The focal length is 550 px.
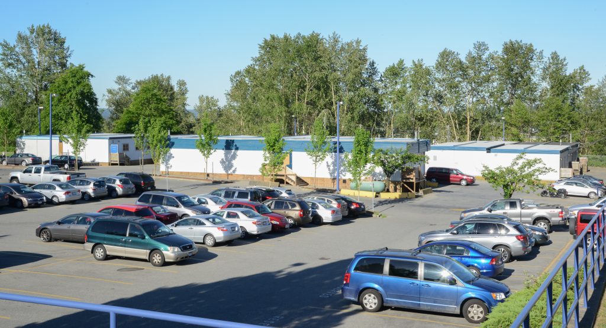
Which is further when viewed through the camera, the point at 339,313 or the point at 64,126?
the point at 64,126

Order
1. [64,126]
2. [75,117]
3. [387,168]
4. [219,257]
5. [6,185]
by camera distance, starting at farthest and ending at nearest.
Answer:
[64,126] > [75,117] > [387,168] > [6,185] > [219,257]

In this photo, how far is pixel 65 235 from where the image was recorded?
916 inches

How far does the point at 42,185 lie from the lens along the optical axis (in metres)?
35.7

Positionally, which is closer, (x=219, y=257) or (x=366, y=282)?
(x=366, y=282)

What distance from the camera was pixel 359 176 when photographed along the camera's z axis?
38.3 meters

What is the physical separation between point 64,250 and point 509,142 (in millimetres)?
61942

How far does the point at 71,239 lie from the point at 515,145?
2095 inches

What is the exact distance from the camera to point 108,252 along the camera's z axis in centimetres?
2014

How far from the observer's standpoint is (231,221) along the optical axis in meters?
25.4

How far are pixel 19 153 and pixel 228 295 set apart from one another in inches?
2434

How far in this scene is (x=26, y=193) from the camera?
33.2 meters

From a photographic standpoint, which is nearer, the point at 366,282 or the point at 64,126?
the point at 366,282

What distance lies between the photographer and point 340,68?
252 feet

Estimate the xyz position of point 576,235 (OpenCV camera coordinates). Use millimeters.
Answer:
(11211, 2952, 22641)

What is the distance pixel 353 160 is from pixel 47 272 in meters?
24.0

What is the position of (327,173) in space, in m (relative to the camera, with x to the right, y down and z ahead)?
(2.13, 0.85, 47.94)

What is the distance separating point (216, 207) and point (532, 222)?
16450 millimetres

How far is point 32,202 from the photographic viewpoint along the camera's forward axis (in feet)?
108

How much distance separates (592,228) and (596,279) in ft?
3.52

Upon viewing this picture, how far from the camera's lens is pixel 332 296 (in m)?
15.9

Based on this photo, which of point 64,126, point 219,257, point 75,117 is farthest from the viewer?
point 64,126

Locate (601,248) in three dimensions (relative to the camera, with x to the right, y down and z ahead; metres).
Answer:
(6.03, 1.70, 11.15)
